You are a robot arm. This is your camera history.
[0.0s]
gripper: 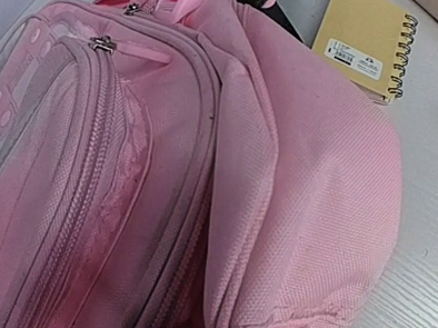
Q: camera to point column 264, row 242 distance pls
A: 90 mm
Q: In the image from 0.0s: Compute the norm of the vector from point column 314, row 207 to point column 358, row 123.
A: 33 mm
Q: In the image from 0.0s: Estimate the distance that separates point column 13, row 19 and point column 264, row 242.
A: 591 mm
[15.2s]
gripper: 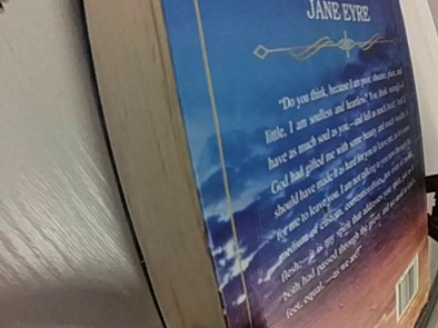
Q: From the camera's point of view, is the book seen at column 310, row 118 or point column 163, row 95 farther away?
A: the book seen at column 310, row 118
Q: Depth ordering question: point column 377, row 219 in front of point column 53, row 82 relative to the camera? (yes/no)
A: no
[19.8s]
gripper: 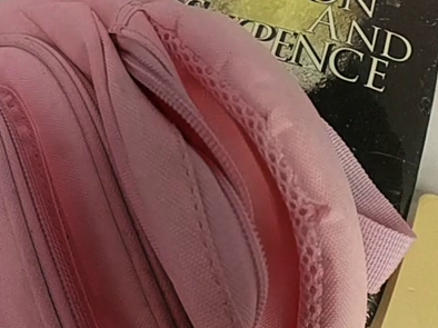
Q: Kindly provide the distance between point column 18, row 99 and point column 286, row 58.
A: 110 mm
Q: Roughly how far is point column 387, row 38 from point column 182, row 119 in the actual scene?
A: 116 mm
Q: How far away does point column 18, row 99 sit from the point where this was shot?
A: 114 mm
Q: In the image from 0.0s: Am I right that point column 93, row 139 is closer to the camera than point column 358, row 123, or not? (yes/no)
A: no
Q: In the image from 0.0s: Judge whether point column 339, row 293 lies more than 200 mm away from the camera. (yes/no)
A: no
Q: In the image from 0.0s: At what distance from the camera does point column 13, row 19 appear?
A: 509 mm
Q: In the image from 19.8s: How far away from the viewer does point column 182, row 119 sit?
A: 95 mm
